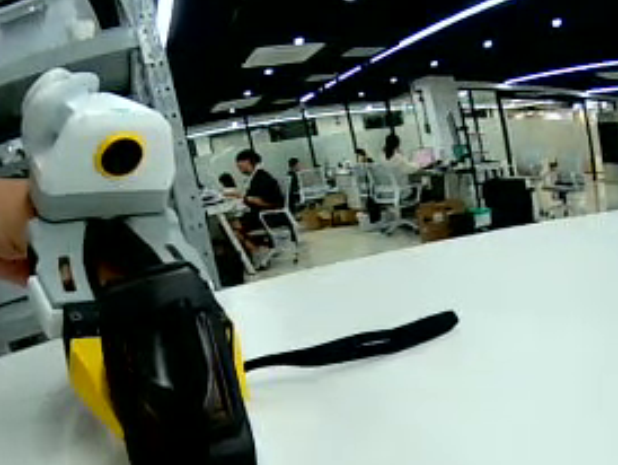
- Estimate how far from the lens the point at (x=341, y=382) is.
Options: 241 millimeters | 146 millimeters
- 241 millimeters
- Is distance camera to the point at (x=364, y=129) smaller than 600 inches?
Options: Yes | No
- Yes
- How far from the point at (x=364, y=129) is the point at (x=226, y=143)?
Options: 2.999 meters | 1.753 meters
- 1.753 meters
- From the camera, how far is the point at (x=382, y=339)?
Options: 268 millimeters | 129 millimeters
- 268 millimeters
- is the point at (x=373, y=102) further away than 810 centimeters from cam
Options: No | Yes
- No
